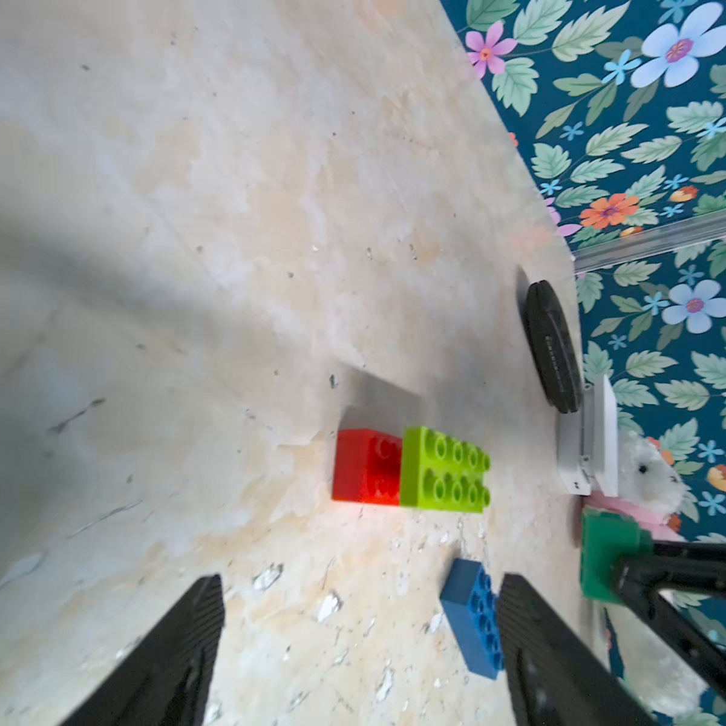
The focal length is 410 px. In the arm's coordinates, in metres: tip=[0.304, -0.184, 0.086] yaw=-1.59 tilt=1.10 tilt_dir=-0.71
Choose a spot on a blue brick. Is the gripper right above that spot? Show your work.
Blue brick: at (469, 601)
Spot straight below the gripper: (200, 563)
Gap right in the picture ≈ 0.168 m
Gap up in the picture ≈ -0.038 m
Picture right, in the arm's axes = (cos(yaw), sin(yaw)) = (cos(-1.59), sin(-1.59)) = (-0.019, -1.000)
Picture up, in the arm's axes = (-sin(yaw), cos(yaw)) = (1.000, -0.019)
Move = gap right · picture right + gap up · picture up = 0.168 · (-0.019, -1.000) + (-0.038) · (1.000, -0.019) = (-0.041, -0.167) m
Target = tip + move = (0.304, -0.184) + (-0.041, -0.167) = (0.263, -0.351) m
Length of the move = √((-0.041)² + (-0.167)²) = 0.172 m
Lined up (within 0.02 m)? 0.172 ≥ 0.02, so no
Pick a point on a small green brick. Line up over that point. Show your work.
Small green brick: at (445, 464)
Spot straight below the gripper: (200, 563)
Gap right in the picture ≈ 0.084 m
Gap up in the picture ≈ 0.033 m
Picture right, in the arm's axes = (cos(yaw), sin(yaw)) = (cos(-1.59), sin(-1.59)) = (-0.019, -1.000)
Picture up, in the arm's axes = (-sin(yaw), cos(yaw)) = (1.000, -0.019)
Move = gap right · picture right + gap up · picture up = 0.084 · (-0.019, -1.000) + 0.033 · (1.000, -0.019) = (0.031, -0.085) m
Target = tip + move = (0.304, -0.184) + (0.031, -0.085) = (0.335, -0.269) m
Length of the move = √(0.031² + (-0.085)²) = 0.090 m
Already lined up (within 0.02 m)? 0.090 ≥ 0.02, so no
